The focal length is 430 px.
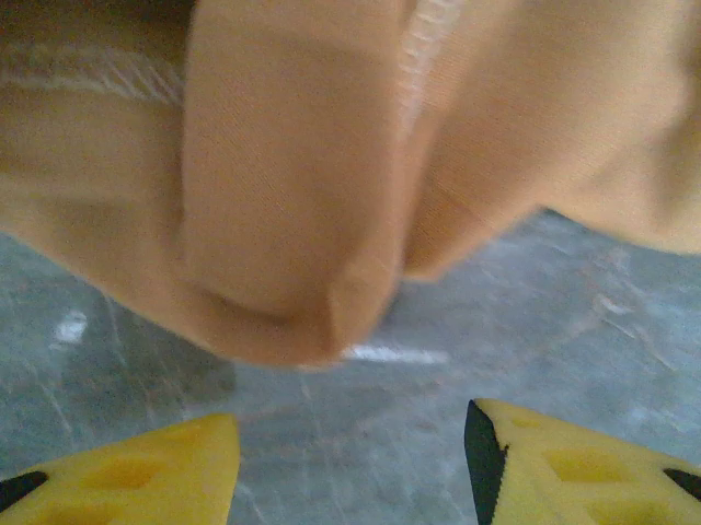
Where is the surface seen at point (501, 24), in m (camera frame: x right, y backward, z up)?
(0.029, -0.080, 0.045)

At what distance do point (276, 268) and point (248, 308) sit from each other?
0.035ft

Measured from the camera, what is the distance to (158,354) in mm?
96

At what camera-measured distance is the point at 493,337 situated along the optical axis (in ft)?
0.391

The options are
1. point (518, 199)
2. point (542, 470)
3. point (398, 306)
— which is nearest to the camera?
point (542, 470)

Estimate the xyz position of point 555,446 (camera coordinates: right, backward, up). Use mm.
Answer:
(35, -70, -30)

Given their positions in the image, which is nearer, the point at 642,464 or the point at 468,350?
the point at 642,464

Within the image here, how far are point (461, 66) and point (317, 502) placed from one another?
119 mm

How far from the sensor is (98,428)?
0.323 ft

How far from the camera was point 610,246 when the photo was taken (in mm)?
119

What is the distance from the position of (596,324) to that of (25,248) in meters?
0.145

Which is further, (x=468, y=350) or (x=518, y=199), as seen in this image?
(x=468, y=350)

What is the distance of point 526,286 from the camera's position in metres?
0.116

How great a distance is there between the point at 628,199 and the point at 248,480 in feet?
0.385

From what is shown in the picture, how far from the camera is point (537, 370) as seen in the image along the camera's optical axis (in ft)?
0.420

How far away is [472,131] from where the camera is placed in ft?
0.281

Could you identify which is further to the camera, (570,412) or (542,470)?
(570,412)

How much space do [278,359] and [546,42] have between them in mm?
77

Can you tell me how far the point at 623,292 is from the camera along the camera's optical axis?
126 mm

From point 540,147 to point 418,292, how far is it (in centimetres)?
4.4

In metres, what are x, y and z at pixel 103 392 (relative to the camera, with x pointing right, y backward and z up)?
(-0.054, -0.096, -0.029)

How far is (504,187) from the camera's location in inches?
3.34

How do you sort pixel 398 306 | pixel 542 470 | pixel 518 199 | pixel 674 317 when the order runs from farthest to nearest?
pixel 674 317, pixel 398 306, pixel 518 199, pixel 542 470
